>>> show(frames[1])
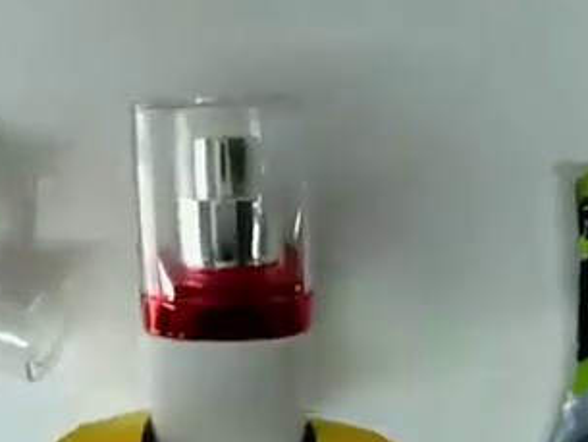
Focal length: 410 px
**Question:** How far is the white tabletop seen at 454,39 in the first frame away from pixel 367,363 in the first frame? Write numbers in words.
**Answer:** Eleven centimetres.

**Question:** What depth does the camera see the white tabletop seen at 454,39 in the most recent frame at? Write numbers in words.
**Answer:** Eleven centimetres.

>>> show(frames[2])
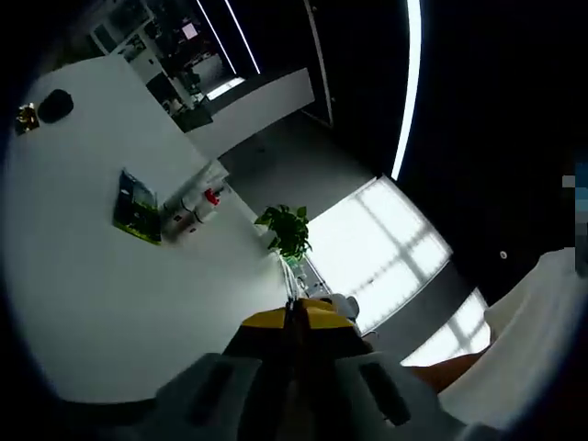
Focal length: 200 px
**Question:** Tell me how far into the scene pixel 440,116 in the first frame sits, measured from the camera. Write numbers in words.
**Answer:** Eleven centimetres.

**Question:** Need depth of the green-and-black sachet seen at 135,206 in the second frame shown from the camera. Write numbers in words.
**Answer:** Twenty-eight centimetres.

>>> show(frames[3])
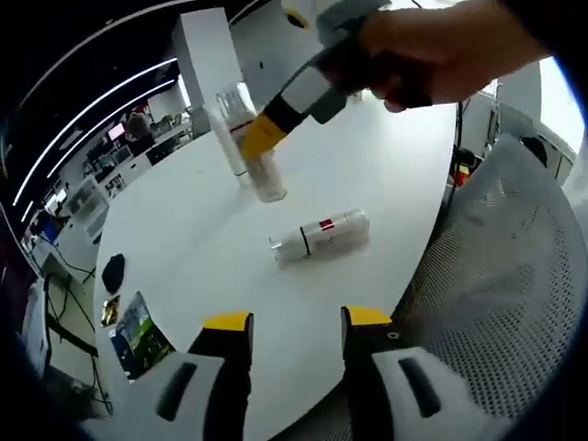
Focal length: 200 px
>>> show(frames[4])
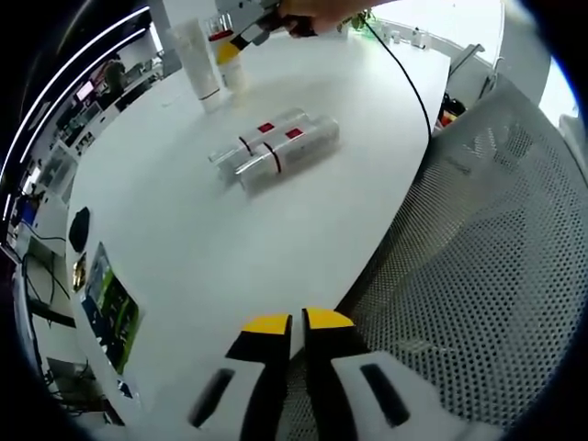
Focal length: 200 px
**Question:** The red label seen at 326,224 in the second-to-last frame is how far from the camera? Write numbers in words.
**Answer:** Twenty-three centimetres.

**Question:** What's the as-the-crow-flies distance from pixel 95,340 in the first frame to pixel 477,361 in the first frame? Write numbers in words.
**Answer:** Thirteen centimetres.

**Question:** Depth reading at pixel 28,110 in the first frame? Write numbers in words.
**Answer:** Ten centimetres.

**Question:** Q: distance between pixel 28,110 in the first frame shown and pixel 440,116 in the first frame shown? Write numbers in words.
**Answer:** Twelve centimetres.

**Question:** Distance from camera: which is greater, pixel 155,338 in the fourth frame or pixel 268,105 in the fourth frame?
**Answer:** Pixel 268,105 in the fourth frame.

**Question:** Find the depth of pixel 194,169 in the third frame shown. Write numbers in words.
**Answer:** Fifty-seven centimetres.

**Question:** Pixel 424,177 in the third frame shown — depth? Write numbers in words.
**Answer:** Thirty-one centimetres.

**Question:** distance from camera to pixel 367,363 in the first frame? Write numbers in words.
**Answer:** Thirteen centimetres.

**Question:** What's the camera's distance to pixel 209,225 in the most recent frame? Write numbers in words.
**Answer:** Eighteen centimetres.

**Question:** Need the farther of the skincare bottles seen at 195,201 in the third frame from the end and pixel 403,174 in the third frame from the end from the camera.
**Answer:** Pixel 403,174 in the third frame from the end.

